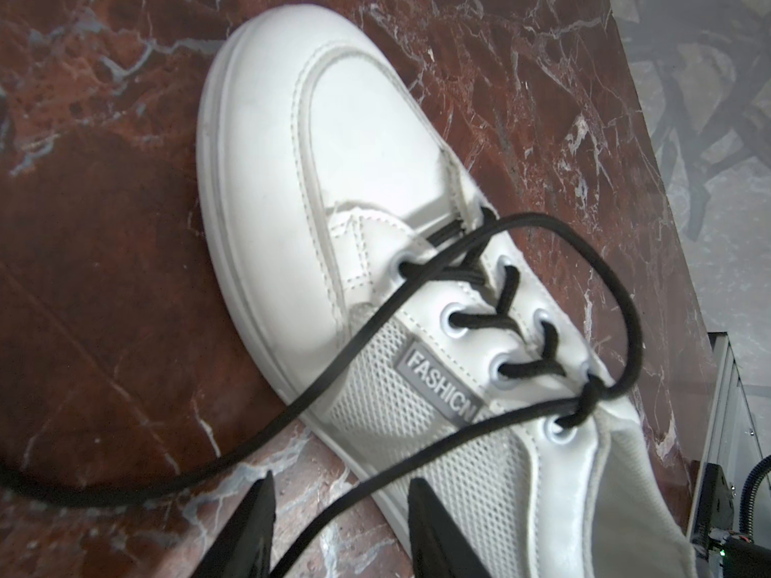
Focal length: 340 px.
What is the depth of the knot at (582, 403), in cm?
9.6
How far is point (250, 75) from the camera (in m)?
0.09
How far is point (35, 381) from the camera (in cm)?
8.9
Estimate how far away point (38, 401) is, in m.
0.09
